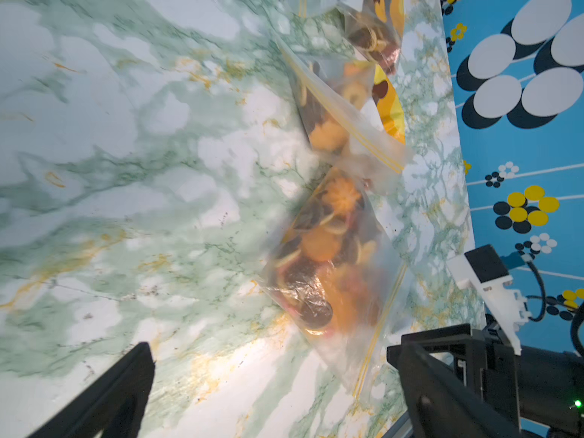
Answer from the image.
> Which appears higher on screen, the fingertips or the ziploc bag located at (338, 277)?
The ziploc bag located at (338, 277).
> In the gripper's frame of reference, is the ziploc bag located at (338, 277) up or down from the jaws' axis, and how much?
Down: 8.3 cm.
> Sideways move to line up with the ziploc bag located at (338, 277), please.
Right: 6.9 cm.
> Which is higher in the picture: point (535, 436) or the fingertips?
The fingertips.
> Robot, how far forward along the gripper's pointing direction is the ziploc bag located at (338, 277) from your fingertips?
14.0 cm.
